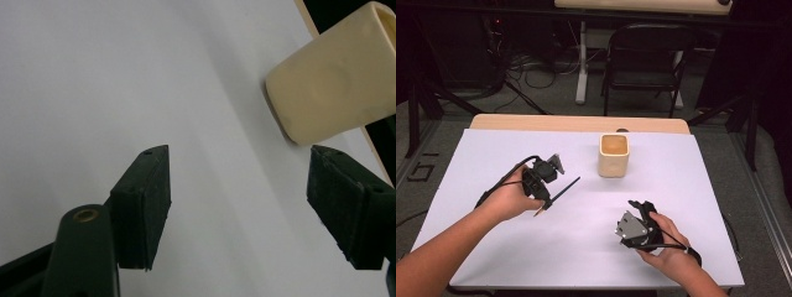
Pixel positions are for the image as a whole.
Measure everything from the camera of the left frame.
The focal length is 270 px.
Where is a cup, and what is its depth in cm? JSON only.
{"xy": [343, 77], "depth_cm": 20.8}
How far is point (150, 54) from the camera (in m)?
0.191
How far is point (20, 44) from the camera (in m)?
0.138
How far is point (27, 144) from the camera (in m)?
0.126
